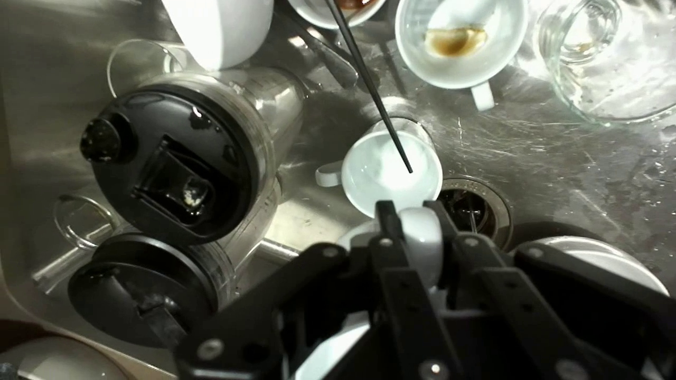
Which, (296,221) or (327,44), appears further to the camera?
(296,221)

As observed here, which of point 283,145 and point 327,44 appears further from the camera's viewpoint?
point 327,44

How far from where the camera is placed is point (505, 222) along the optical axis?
410 mm

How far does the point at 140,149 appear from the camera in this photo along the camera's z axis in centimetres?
21.1

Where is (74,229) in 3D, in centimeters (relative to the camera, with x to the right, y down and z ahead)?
(-22.1, 3.2, 32.3)

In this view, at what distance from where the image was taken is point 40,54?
0.340m

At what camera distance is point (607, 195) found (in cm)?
37.2

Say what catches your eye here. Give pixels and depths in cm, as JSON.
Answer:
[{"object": "dark stick", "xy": [382, 107], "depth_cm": 30.8}]

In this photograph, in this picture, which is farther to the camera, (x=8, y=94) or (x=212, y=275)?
(x=8, y=94)

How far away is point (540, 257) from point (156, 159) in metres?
0.190

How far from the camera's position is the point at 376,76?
1.221ft

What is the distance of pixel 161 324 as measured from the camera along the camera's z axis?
0.274 metres

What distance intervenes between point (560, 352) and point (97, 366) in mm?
369

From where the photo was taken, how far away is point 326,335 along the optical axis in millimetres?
121

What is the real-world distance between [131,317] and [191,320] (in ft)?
0.155

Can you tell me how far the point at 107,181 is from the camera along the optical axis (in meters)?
0.222

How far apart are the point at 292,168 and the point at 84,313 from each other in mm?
235

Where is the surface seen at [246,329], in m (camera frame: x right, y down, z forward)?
(-0.021, 0.032, 0.088)
